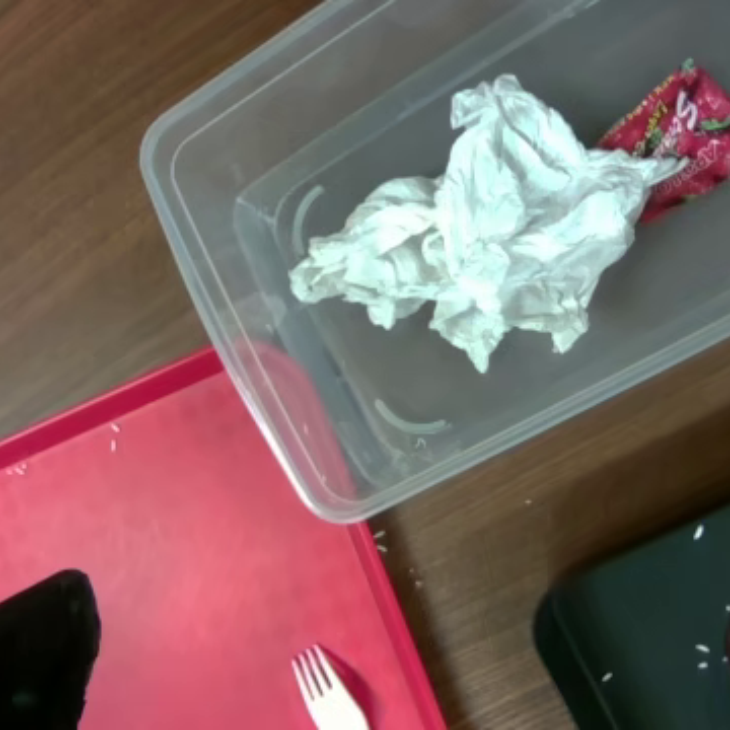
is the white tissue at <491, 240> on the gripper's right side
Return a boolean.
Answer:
True
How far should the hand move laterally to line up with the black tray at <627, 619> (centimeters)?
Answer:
10.6 cm to the right or so.
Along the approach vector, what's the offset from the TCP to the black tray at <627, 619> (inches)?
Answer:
6.8 in more.
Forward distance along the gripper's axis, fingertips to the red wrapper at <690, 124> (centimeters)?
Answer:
That'd be 25.5 cm.
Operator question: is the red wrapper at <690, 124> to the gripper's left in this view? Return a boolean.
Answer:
False
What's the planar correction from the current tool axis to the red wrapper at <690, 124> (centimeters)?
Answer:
Move the gripper 12.9 cm to the right and 4.5 cm up.
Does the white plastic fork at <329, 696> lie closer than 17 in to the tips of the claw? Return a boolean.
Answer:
True
